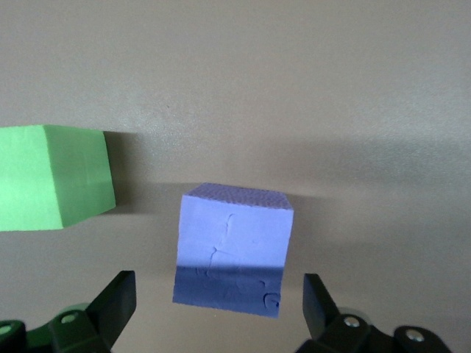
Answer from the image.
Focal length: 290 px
Operator: Would a hand coming straight in from the left edge of the frame pass the purple block located at (x=234, y=228)'s horizontal position before reaching the green cube located at (x=56, y=184)'s?
Robot: no
Operator: Which is nearer the left edge of the frame, the purple block located at (x=234, y=228) or the green cube located at (x=56, y=184)?
Robot: the green cube
